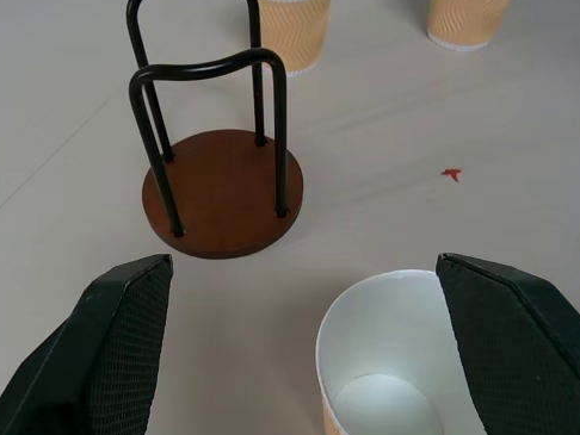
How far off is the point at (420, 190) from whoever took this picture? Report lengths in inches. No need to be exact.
About 12 in
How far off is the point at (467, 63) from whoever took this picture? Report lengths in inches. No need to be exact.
About 16 in
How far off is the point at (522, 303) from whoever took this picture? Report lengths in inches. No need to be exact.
About 3 in
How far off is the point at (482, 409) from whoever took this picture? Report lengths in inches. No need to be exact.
About 3 in
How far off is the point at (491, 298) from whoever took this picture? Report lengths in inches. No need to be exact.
About 3 in
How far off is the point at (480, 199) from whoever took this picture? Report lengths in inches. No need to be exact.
About 12 in
